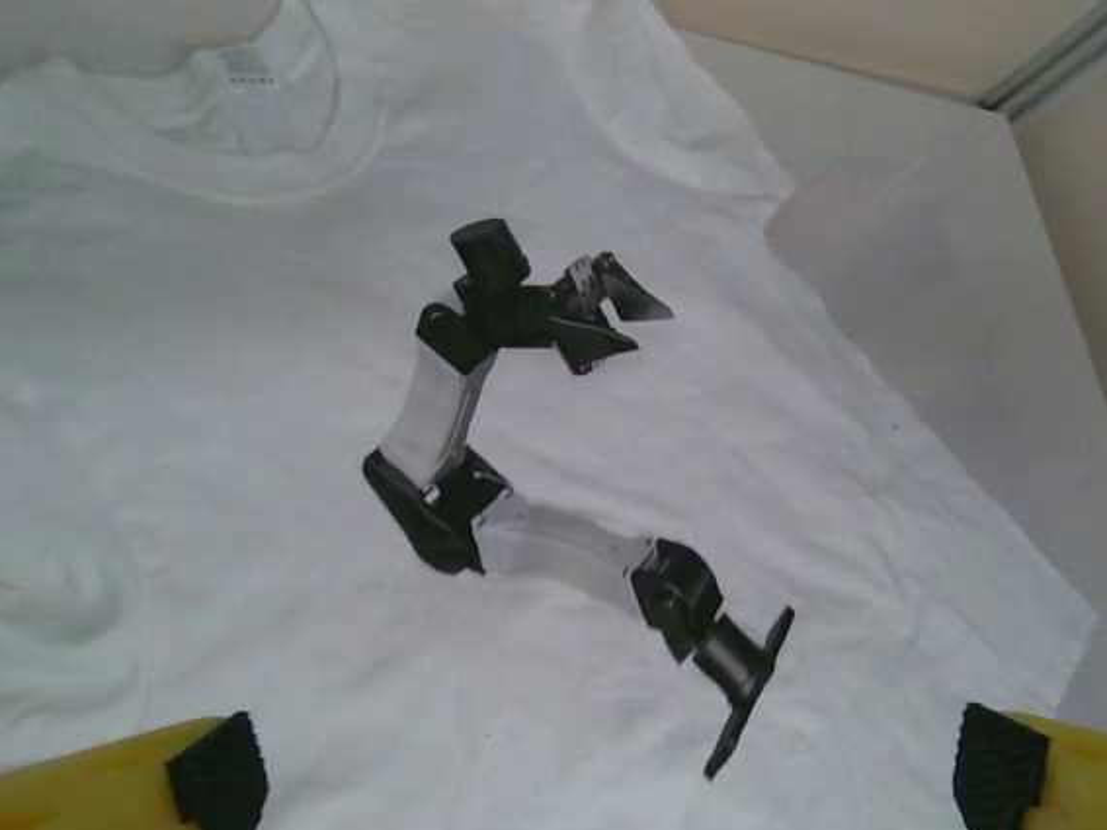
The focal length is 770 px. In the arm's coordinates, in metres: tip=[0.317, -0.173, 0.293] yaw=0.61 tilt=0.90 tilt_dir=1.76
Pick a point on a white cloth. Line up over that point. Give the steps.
White cloth: pixel (204, 272)
Going straight down, the gripper lands at: (313, 750)
Gap right in the picture ≈ -0.075 m
Gap up in the picture ≈ 0.218 m
Picture right, in the arm's axes = (cos(yaw), sin(yaw)) = (cos(0.61), sin(0.61)) = (0.820, 0.573)
Picture up, in the arm's axes = (-sin(yaw), cos(yaw)) = (-0.573, 0.820)
Move = gap right × picture right + gap up × picture up = -0.075 × (0.820, 0.573) + 0.218 × (-0.573, 0.820) = (-0.186, 0.136) m
New position = tip + move = (0.317, -0.173) + (-0.186, 0.136) = (0.131, -0.037) m
Length of the move = √((-0.186)² + 0.136²) = 0.230 m
Lined up to begin with (within 0.02 m)? 0.230 ≥ 0.02, so no
